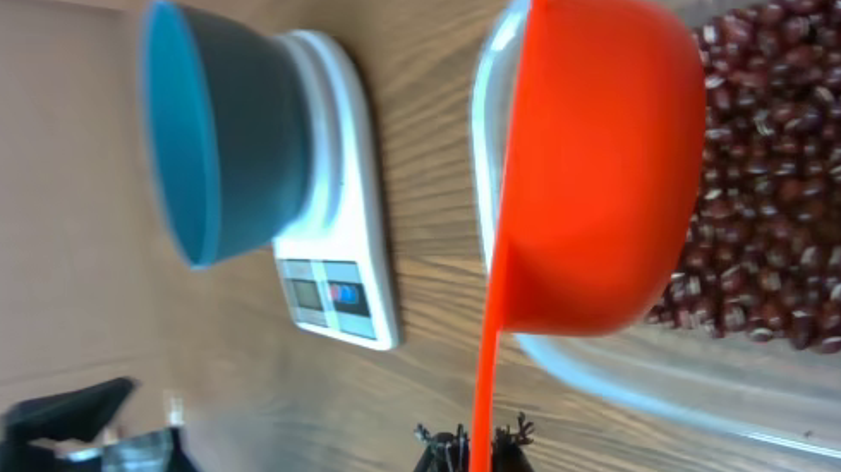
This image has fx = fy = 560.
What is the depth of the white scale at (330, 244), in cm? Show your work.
Real span ~ 21.2 cm
Edges: (302, 32), (342, 338)
Span in the image = sqrt((342 - 302)**2 + (338 - 32)**2) = 309 px
Depth = focal length * real span / span in the image = 560 * 21.2 / 309 = 38.4 cm
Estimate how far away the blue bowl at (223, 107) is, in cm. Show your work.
Real span ~ 13.5 cm
Edges: (203, 13), (252, 248)
Span in the image = sqrt((252 - 203)**2 + (248 - 13)**2) = 240 px
Depth = focal length * real span / span in the image = 560 * 13.5 / 240 = 31.5 cm
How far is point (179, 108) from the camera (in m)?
0.410
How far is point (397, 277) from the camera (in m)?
0.368
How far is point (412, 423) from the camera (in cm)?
38.0
